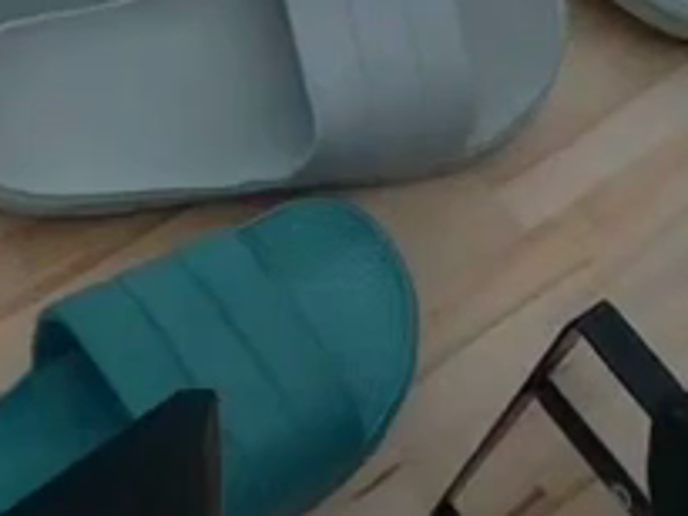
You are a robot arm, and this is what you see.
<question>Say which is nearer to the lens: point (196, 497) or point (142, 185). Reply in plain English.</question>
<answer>Point (196, 497).</answer>
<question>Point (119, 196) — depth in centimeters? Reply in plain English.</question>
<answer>Roughly 42 centimeters.</answer>
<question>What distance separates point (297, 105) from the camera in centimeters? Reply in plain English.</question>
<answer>Estimated at 43 centimeters.</answer>
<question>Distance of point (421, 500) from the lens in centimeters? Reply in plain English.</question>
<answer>Around 41 centimeters.</answer>
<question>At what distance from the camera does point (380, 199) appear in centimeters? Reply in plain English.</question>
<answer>46 centimeters, roughly.</answer>
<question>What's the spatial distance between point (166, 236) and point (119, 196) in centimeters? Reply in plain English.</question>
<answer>I get 3 centimeters.</answer>
